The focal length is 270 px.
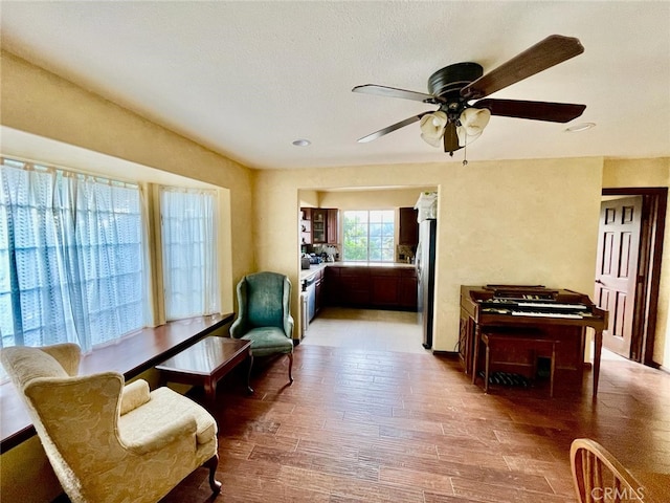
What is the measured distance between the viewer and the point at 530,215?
10.1 ft

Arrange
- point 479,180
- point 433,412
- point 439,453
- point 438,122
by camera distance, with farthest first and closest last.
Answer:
point 479,180 > point 433,412 > point 439,453 > point 438,122

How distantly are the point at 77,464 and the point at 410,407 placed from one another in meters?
2.17

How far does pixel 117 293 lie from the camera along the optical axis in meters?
2.31

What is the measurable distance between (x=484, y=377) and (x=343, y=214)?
409cm

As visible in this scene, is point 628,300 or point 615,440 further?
point 628,300

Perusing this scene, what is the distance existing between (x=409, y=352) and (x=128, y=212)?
3389 millimetres

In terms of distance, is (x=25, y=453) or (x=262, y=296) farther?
(x=262, y=296)

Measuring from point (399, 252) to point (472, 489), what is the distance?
4444 millimetres

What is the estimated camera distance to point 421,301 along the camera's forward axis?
4051 mm

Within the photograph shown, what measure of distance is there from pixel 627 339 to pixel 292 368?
3.99 m

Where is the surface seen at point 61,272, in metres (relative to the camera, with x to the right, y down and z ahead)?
(-1.87, 0.15, 1.86)

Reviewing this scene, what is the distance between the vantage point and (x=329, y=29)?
1.11 m

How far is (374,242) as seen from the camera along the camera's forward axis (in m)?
5.95

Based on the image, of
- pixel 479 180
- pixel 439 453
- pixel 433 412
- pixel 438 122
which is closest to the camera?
pixel 438 122

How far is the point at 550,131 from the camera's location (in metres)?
2.21

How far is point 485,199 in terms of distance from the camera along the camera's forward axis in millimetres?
3150

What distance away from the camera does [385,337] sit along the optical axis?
394 centimetres

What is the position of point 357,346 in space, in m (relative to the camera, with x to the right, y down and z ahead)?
(0.30, 1.26, 3.62)

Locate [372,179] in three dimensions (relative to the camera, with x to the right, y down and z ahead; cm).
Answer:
(46, -90, 340)

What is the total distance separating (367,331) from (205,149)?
127 inches

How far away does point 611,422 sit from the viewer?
217 centimetres

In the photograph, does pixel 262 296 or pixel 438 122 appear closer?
pixel 438 122
